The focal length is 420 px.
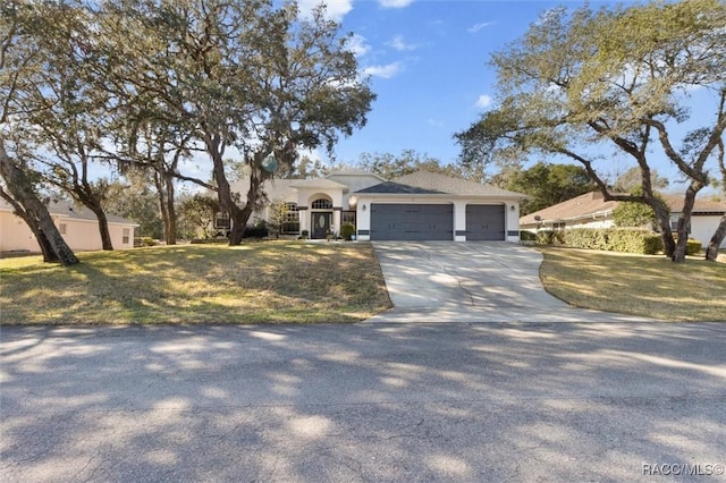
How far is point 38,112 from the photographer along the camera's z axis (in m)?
15.1

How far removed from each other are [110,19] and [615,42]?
53.0 ft

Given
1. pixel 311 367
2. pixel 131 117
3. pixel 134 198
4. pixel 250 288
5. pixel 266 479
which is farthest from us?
pixel 134 198

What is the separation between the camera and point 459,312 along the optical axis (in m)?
9.15

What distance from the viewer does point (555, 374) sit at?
4637mm

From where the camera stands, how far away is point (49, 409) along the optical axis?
12.1ft

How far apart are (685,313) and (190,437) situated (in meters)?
10.3

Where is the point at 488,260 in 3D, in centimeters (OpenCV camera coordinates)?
(489, 73, 1625)

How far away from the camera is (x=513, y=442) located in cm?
305

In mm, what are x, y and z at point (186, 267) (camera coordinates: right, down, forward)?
(-5883, 851, 13883)

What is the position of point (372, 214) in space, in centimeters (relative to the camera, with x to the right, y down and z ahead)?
(52, -144, 2247)

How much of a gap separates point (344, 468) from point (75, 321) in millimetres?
7573

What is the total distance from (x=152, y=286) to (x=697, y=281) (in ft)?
55.2

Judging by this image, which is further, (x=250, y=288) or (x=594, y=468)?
(x=250, y=288)

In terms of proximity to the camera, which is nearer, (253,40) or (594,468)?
(594,468)

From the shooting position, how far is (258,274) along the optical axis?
12719 mm

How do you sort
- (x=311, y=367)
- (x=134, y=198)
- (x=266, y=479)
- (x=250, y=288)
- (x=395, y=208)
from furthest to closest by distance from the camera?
(x=134, y=198)
(x=395, y=208)
(x=250, y=288)
(x=311, y=367)
(x=266, y=479)

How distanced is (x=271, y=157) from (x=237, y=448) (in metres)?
17.2

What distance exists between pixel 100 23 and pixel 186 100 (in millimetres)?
3494

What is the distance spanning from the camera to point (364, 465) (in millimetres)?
2754

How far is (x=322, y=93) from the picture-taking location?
59.0 feet

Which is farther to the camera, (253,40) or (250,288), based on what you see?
(253,40)

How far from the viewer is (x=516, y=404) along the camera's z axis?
378 centimetres
